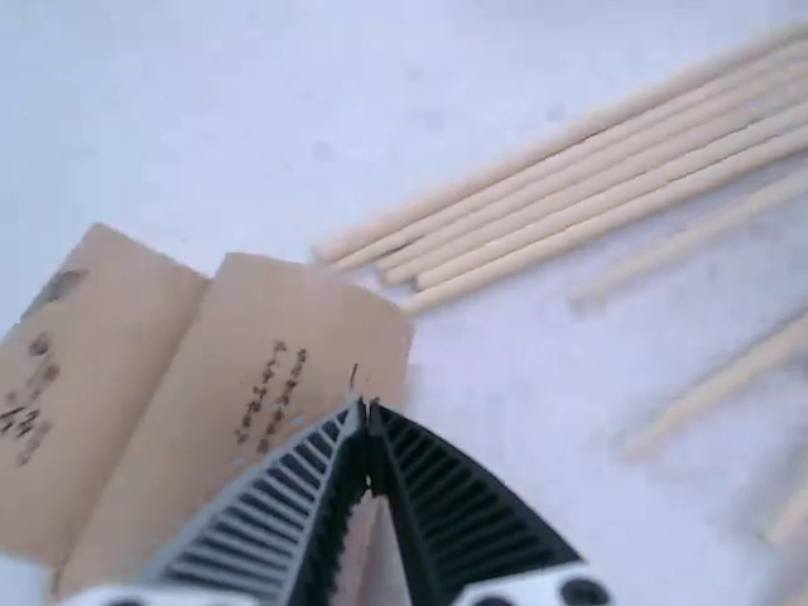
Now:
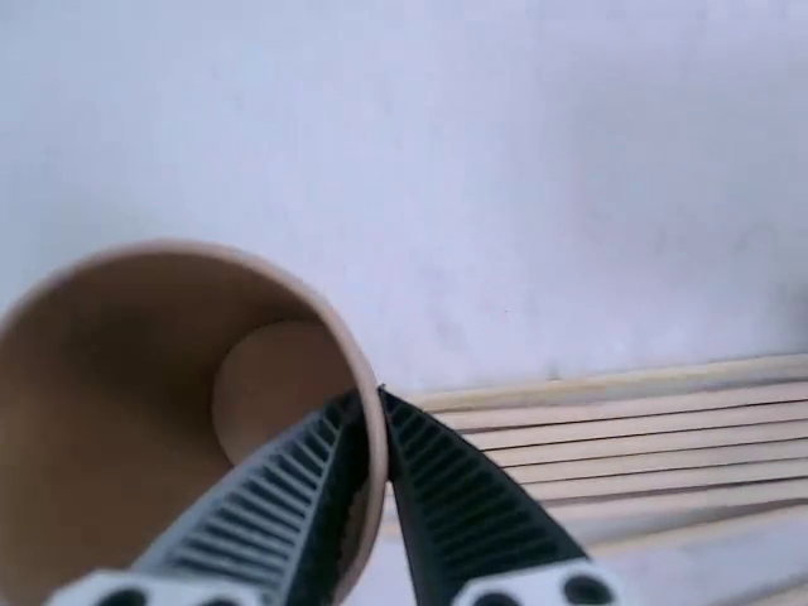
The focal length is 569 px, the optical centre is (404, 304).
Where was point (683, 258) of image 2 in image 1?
out of view
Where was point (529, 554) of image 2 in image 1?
on the gripper
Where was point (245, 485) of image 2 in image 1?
on the gripper
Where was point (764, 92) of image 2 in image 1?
out of view
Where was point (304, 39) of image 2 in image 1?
out of view
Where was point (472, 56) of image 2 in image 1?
out of view
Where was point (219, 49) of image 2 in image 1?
out of view
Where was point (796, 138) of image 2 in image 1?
out of view
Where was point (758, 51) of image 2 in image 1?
out of view
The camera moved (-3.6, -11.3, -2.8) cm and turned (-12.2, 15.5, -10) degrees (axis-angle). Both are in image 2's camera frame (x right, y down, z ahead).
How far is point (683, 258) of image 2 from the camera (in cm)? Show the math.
In image 1: out of view, so can't triangulate
Depth by eye ≈ 19.9 cm
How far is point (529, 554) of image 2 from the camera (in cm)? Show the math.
In image 1: it moves with the camera, so can't triangulate
Depth by eye ≈ 8.4 cm
